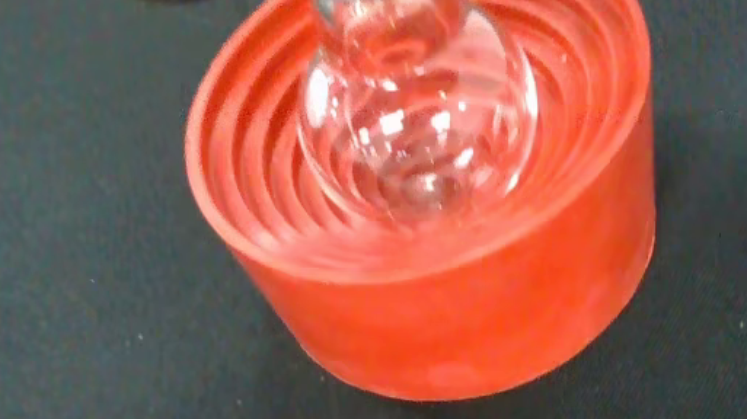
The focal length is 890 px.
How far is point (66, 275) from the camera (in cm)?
24.5
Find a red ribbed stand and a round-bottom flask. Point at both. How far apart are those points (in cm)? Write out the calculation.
Red ribbed stand: at (455, 309), depth ≈ 16.3 cm
Round-bottom flask: at (418, 108), depth ≈ 17.0 cm
Gap in the image plane ≈ 3.9 cm
Depth gap = 17.0 − 16.3 = 0.7 cm
Distance = √(gap in the image plane² + depth gap²) = √(3.9² + 0.7²) = 4.0 cm
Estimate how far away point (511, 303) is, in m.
0.165
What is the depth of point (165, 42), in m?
0.281
